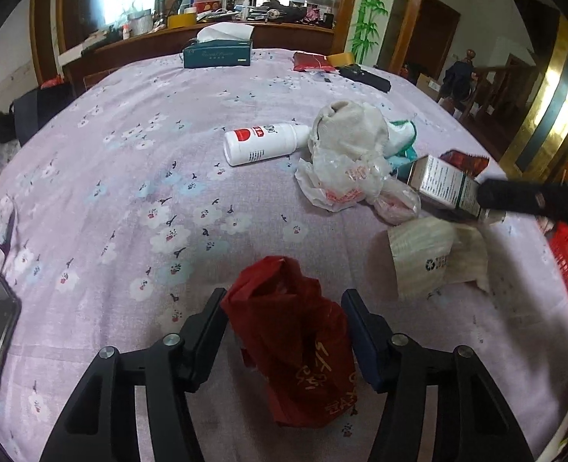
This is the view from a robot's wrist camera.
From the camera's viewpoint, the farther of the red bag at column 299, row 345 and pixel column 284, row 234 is pixel column 284, row 234.
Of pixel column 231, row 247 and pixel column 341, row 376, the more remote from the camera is pixel column 231, row 247.
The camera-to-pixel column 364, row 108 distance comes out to 15.3 centimeters.
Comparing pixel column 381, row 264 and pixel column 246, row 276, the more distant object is pixel column 381, row 264.
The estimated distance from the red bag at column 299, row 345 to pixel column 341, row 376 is 2.2 centimeters.
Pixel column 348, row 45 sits 74.2 centimeters from the camera.
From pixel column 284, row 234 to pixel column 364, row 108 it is 11.2 centimeters.
